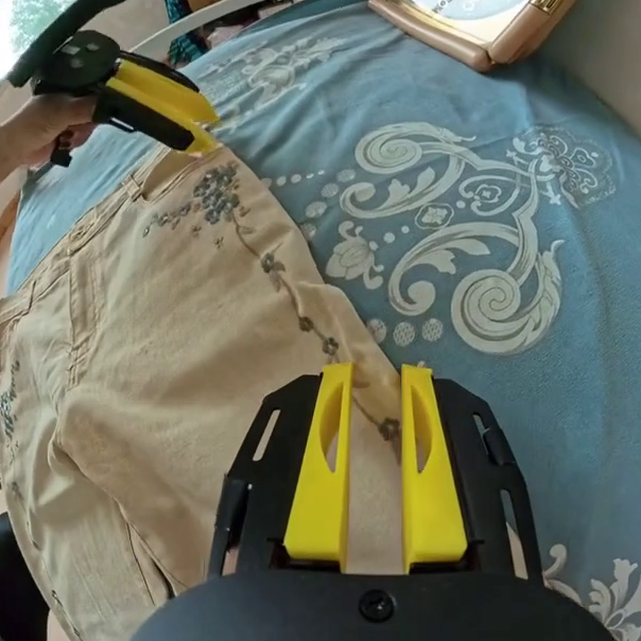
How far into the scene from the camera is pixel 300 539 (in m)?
0.055

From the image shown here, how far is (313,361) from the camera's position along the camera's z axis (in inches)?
7.66

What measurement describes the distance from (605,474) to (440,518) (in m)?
0.206

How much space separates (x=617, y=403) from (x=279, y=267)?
0.927 ft

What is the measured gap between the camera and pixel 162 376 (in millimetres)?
223

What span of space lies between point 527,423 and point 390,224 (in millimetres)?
191

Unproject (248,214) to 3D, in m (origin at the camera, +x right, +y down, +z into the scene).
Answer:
(-0.064, -0.093, 0.259)

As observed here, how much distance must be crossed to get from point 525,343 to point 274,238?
0.691 ft

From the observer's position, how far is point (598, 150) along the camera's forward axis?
21.8 cm

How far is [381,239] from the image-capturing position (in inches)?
9.46

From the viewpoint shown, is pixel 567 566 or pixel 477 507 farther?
pixel 567 566

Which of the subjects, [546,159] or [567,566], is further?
[546,159]

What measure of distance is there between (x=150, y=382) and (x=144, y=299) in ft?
0.262

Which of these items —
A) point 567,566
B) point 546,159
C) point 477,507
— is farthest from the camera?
point 546,159

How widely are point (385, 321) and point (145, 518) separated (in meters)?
0.250

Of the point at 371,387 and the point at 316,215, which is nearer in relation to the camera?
the point at 371,387

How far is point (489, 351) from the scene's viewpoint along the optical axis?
0.188m

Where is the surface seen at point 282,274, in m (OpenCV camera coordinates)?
(-0.028, -0.034, 0.223)

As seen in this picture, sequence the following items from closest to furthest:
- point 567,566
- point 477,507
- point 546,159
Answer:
point 477,507
point 567,566
point 546,159

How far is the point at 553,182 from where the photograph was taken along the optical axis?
0.710ft

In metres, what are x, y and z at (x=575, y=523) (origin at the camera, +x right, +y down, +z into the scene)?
(0.181, 0.141, 0.126)

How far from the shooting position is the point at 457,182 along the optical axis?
242mm

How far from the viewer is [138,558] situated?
0.190 m
